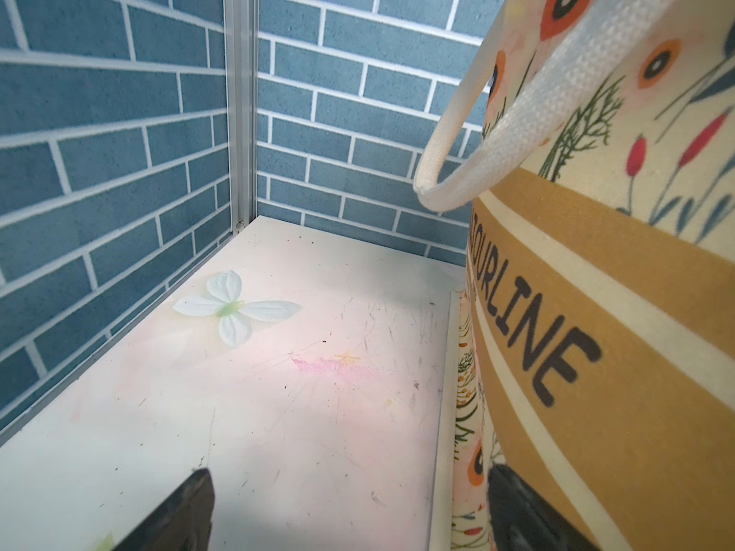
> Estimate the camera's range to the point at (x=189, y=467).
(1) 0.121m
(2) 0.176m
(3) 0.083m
(2)
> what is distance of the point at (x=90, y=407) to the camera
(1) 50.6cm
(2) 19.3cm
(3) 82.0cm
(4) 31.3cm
(2)
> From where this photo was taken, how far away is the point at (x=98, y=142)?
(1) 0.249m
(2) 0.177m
(1)
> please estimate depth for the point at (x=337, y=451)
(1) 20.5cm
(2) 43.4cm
(1)
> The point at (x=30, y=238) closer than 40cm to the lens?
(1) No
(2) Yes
(2)
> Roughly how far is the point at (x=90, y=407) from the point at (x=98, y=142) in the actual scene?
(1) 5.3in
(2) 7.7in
(2)
